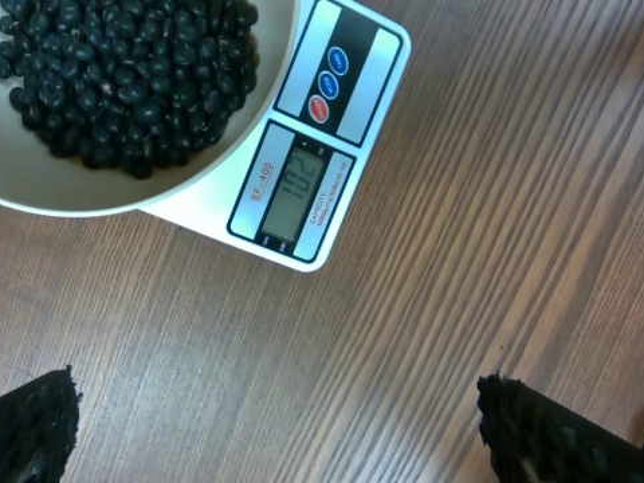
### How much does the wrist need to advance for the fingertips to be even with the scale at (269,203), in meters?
approx. 0.165 m

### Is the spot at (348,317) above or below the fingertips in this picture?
above

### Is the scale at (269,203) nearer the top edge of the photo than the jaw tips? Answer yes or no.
yes

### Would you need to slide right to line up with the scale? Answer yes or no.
no

